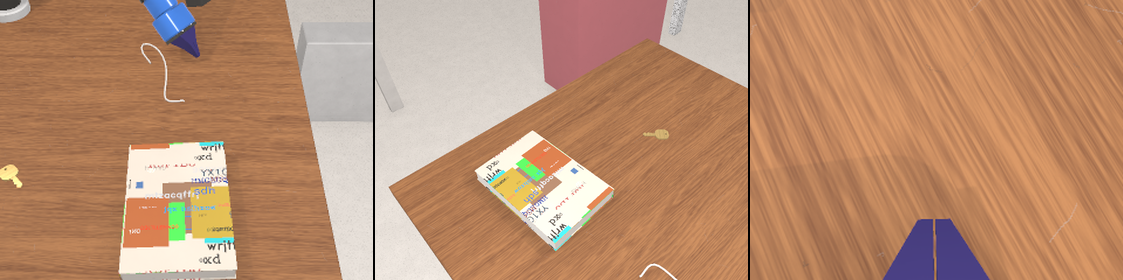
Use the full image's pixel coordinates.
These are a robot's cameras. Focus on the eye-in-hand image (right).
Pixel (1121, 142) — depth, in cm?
12.2 centimetres
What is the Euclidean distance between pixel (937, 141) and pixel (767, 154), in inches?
1.9 inches
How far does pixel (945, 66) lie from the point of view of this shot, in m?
0.117 metres
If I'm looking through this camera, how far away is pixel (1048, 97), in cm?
12.1 centimetres
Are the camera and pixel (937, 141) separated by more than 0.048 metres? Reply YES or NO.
YES
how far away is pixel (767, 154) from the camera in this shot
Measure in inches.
4.0 inches
